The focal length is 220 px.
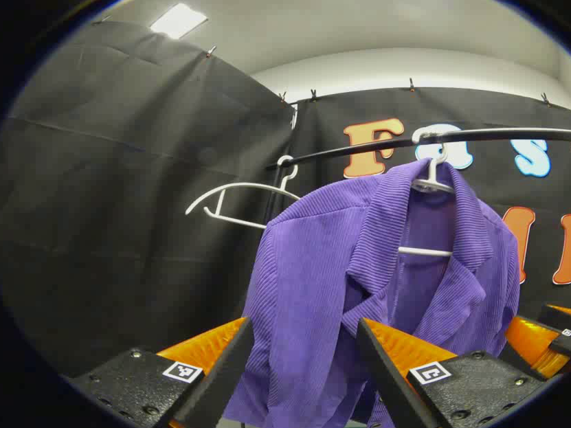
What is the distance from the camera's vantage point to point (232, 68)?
0.842 metres

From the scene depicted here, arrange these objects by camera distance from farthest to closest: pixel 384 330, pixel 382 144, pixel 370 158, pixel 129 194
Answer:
pixel 370 158, pixel 129 194, pixel 382 144, pixel 384 330

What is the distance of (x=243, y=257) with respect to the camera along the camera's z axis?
81.5cm

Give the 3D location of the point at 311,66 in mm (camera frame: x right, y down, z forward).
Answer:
(234, -1868, 1927)

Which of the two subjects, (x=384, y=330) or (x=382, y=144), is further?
(x=382, y=144)

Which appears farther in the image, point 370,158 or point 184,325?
point 370,158

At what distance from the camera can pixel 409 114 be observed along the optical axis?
29.06 inches

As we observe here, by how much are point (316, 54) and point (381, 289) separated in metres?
2.573

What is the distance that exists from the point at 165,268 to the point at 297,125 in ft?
3.228

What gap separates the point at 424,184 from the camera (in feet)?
0.767

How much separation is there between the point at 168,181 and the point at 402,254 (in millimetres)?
686

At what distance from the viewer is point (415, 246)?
232 millimetres

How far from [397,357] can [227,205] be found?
0.775 m

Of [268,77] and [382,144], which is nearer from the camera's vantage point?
[382,144]

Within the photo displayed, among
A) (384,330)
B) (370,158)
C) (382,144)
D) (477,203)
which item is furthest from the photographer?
(370,158)

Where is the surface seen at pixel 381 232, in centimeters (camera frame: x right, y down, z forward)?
(10.2, 2.3, 21.9)

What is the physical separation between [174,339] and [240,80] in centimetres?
125.9

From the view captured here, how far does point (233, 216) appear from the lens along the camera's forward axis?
2.655 ft

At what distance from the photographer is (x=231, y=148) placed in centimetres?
83.4

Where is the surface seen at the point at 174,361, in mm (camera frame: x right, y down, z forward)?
(-57, 80, 73)

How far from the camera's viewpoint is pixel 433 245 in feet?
0.732

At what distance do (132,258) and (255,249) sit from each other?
0.477 meters

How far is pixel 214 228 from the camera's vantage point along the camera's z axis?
29.29 inches
